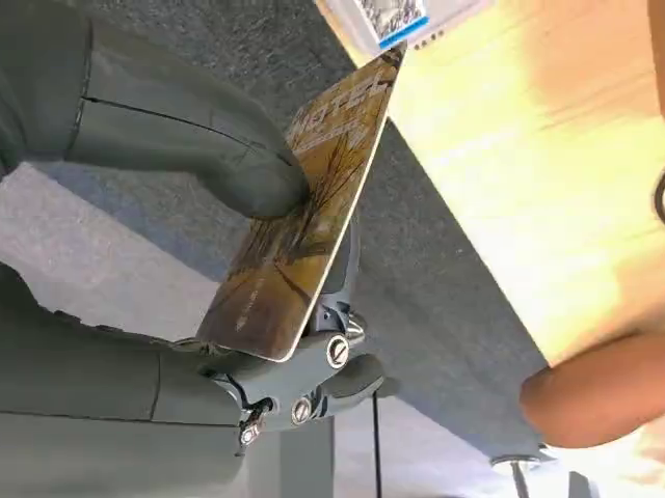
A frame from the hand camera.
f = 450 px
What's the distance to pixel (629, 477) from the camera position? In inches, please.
approximately 18.4 inches
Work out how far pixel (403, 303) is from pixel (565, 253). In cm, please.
approximately 141.5 centimeters
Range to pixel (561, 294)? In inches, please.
approximately 15.2 inches
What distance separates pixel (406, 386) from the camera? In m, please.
approximately 2.322 meters
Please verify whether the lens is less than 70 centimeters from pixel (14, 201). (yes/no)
no
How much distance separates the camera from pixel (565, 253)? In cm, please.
approximately 34.8 centimeters
